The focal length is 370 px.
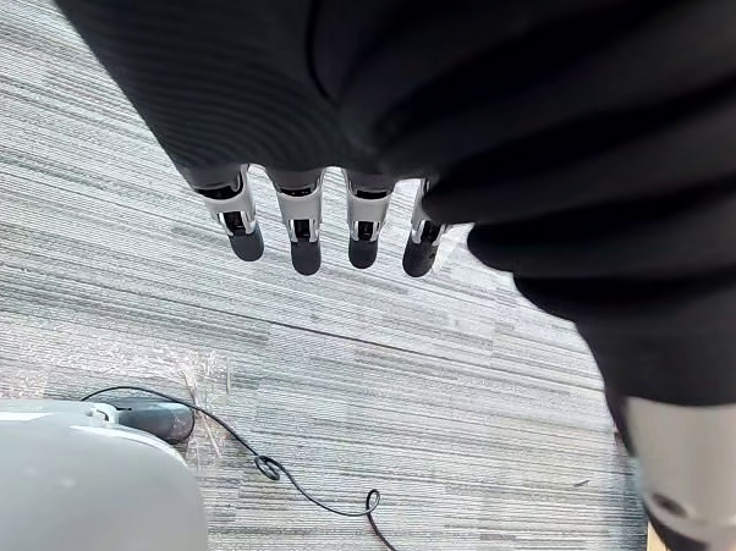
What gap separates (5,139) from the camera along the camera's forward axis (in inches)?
21.34

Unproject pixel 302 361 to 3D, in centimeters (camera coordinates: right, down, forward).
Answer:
(-11.4, 14.9, 63.6)

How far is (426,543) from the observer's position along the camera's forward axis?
2.216ft

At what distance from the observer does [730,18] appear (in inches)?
1.45

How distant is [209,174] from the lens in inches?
4.42

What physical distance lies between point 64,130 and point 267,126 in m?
0.683

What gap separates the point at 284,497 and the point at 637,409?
0.658 m

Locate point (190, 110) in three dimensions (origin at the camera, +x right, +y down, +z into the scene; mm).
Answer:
(-35, -32, 75)

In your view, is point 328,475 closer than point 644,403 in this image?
No

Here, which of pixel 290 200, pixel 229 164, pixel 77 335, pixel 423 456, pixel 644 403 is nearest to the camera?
pixel 644 403

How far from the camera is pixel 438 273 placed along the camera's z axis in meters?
0.768

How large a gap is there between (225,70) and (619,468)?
1.177 m

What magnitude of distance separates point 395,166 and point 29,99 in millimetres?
748

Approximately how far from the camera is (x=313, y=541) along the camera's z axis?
1.969 feet

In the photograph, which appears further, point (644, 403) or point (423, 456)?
point (423, 456)

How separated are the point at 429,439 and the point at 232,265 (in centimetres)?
49.1

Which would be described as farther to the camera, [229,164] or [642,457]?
[229,164]

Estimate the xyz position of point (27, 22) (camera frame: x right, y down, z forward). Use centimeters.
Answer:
(-51.8, -38.4, 57.3)

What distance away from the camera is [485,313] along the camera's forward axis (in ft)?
2.628

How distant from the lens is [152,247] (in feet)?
1.909

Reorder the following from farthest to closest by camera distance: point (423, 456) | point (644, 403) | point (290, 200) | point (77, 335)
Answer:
point (423, 456), point (77, 335), point (290, 200), point (644, 403)

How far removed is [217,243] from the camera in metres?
0.616

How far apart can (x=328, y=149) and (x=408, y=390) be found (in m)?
0.675
